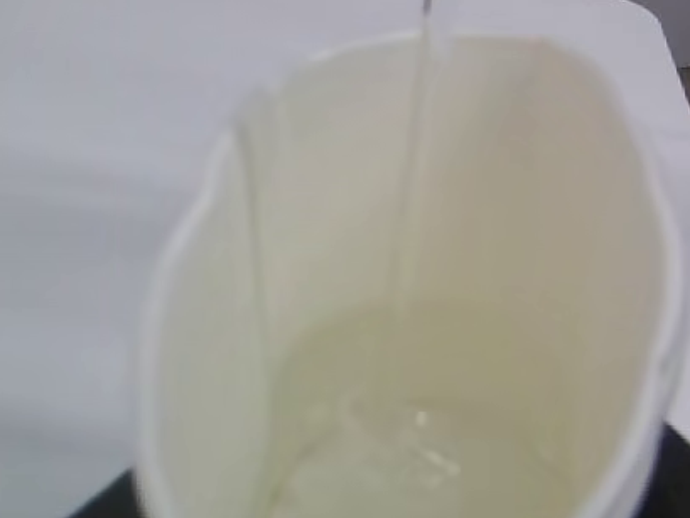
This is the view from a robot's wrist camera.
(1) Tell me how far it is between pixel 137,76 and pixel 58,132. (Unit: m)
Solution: approx. 0.051 metres
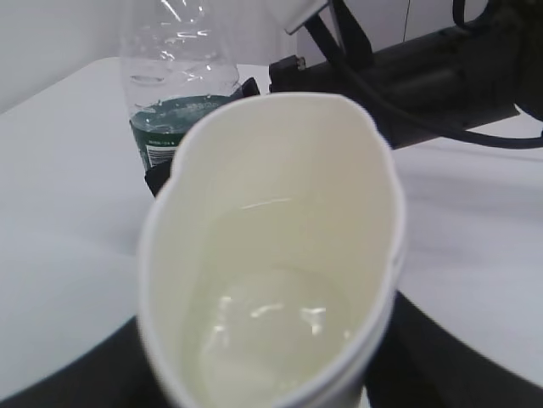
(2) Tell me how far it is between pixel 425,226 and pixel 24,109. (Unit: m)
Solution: approx. 0.432 metres
